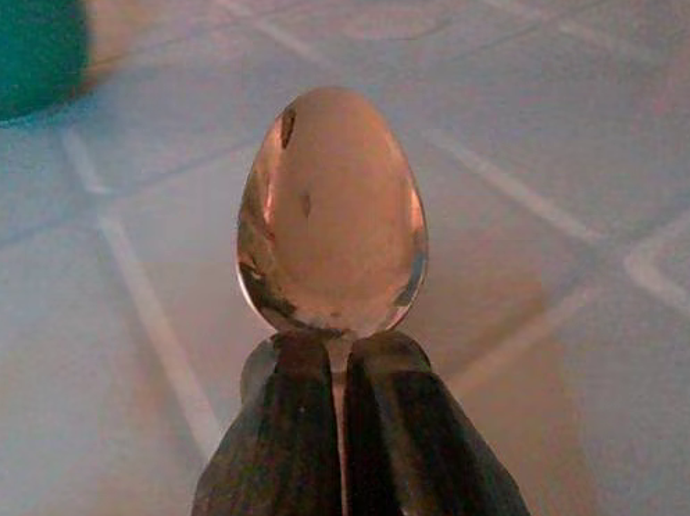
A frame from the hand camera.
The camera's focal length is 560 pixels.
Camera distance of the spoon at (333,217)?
Close to 11.8 centimetres.
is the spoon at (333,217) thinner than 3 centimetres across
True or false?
false
